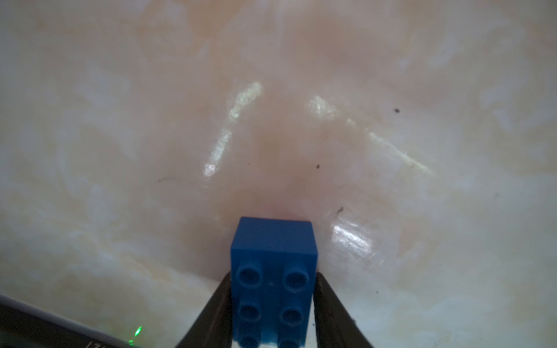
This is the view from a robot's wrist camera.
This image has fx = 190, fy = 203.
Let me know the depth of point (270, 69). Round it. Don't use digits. three inches
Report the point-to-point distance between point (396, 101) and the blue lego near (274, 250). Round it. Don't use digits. three inches
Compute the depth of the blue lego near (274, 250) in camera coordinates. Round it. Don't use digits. three inches
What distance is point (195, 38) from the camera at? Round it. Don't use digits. three inches
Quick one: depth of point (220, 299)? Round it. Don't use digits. three inches
